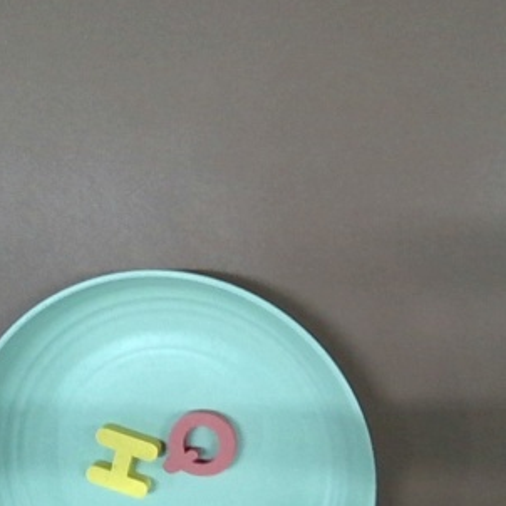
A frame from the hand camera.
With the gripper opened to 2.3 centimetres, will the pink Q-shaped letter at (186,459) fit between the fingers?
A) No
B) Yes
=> A) No
